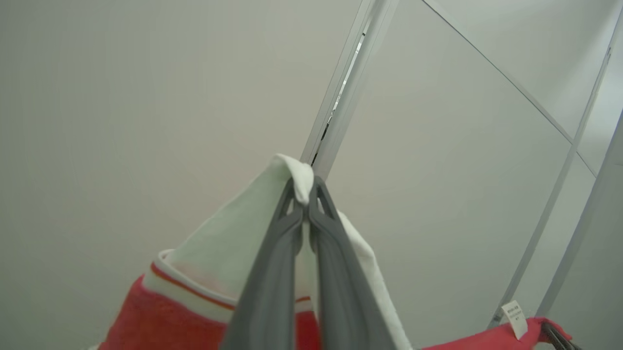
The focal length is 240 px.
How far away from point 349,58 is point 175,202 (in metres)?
0.42

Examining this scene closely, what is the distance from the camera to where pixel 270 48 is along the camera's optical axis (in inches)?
16.56

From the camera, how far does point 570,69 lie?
77.6cm

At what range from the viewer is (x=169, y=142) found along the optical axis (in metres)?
0.39

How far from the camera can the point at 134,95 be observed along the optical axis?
36.1 centimetres

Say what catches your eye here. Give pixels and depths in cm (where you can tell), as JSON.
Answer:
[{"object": "metal post", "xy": [340, 96], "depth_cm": 49.3}, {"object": "white sleeve", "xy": [218, 247]}]

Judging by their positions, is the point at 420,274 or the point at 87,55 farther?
the point at 420,274

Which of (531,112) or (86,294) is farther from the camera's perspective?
(531,112)

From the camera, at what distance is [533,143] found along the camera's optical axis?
77.0 centimetres

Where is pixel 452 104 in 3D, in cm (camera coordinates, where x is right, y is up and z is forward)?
(36.1, 15.7, 61.6)

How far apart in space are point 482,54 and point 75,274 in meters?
0.99

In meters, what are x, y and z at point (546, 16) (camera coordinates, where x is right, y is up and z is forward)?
(0.710, 0.454, 0.689)

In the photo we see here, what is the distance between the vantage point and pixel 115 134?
1.175 ft

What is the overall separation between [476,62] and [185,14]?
2.212ft

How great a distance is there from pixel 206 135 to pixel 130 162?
124mm

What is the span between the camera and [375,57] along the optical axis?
510 millimetres

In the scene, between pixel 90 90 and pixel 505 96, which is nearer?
pixel 90 90

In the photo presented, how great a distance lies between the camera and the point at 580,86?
819mm
